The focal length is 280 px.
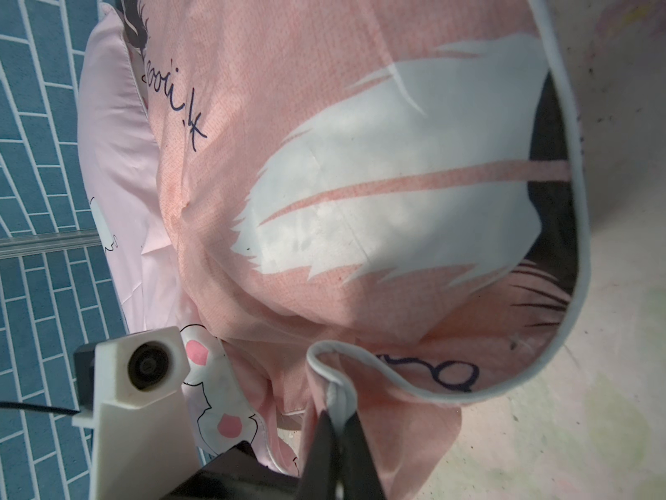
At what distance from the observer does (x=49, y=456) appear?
0.564 metres

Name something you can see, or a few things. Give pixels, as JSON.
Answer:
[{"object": "white piped hem", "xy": [581, 225]}]

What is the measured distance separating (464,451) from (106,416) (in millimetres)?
214

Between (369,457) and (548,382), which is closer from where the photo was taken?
(369,457)

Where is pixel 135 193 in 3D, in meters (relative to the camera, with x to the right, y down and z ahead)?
(-0.269, -0.071, 0.378)

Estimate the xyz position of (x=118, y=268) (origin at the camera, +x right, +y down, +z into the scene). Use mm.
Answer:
(-364, 30, 467)

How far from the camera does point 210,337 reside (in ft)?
1.024

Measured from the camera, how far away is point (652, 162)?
0.112 m

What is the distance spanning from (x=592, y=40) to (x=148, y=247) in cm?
44.0

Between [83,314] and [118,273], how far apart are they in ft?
1.138

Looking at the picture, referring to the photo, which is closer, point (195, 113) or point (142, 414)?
point (142, 414)

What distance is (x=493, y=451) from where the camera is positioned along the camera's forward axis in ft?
0.590

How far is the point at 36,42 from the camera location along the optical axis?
0.409 metres

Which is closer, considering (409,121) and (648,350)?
(409,121)

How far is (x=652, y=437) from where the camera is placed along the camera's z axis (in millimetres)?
126

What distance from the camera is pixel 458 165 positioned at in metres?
0.088

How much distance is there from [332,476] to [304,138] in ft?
0.345

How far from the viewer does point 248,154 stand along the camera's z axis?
14.6cm
